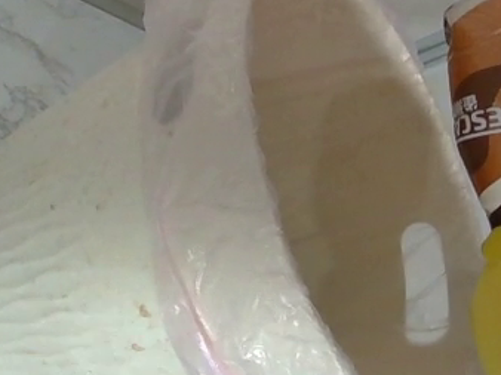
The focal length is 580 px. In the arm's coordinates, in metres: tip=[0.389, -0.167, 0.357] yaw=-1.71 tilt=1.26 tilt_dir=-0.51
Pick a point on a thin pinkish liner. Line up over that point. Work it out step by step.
Thin pinkish liner: pixel (193, 200)
Spot straight below the gripper: left of the image
Offset right in the image ≈ 0.085 m
Offset up in the image ≈ 0.066 m
Image right, in the arm's axes = (cos(yaw), sin(yaw)) = (cos(-1.71), sin(-1.71)) = (-0.139, -0.990)
Image up, in the arm's axes = (-sin(yaw), cos(yaw)) = (0.990, -0.139)
Move = offset right × image right + offset up × image up = 0.085 × (-0.139, -0.990) + 0.066 × (0.990, -0.139) = (0.054, -0.093) m
New position = tip + move = (0.389, -0.167) + (0.054, -0.093) = (0.443, -0.260) m
Distance to move = √(0.054² + (-0.093)²) = 0.108 m
Lined up to begin with (within 0.02 m)? 0.108 ≥ 0.02, so no
